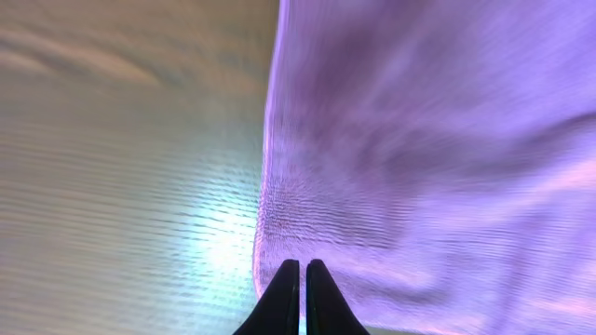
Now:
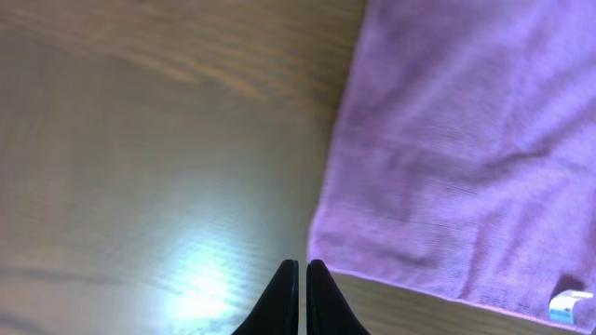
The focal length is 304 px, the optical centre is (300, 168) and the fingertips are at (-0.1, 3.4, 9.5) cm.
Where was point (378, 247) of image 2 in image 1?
[358, 281]
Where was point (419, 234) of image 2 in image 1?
[417, 260]
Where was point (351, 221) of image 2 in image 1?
[310, 252]
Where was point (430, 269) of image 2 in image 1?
[439, 305]
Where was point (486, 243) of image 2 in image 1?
[527, 260]
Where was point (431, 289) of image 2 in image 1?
[444, 329]
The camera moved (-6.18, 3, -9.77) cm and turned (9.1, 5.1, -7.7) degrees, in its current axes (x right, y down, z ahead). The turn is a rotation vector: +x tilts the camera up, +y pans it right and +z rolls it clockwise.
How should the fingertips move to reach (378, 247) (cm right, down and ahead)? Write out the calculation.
In image 1: (358, 281)
Lens distortion: small
Without the rotation = (358, 281) rotated by (-9.1, -5.1, 7.7) degrees = (314, 344)
Shift in y = 344 − 247 = 97 px
Pixels from centre = 344 − 168 = 176 px
Depth = (focal length × move down − pixels from centre × move ahead) / shift = (304 × 3 − 176 × (-9.77)) / 97 = (912 − (-1719.52)) / 97 = 2631.52 / 97 = 27.1 cm
Right of the camera = (x − centre x) × depth / focal length = (378 − 300) × 27.1 / 304 = 7.0 cm
Down from the camera = (y − centre y) × depth / focal length = (247 − 168) × 27.1 / 304 = 7.0 cm
Offset = (right, down, depth) − fingertips = (7.0, 7.0, 27.1) − (-0.1, 3.4, 9.5) = (7.1, 3.6, 17.6) cm
Would closing now pinch that exact spot? no
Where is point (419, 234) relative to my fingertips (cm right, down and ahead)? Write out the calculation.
In image 1: (417, 260)
Lens distortion: small
Without the rotation = (417, 260) rotated by (-9.1, -5.1, 7.7) degrees = (377, 326)
Shift in y = 326 − 234 = 92 px
Pixels from centre = 326 − 168 = 158 px
Depth = (focal length × move down − pixels from centre × move ahead) / shift = (304 × 3 − 158 × (-9.77)) / 92 = (912 − (-1543.66)) / 92 = 2455.66 / 92 = 26.7 cm
Right of the camera ≈ 10.5 cm
Down from the camera ≈ 5.9 cm
Offset = (right, down, depth) − fingertips = (10.5, 5.9, 26.7) − (-0.1, 3.4, 9.5) = (10.6, 2.5, 17.2) cm
Would closing now pinch that exact spot? no
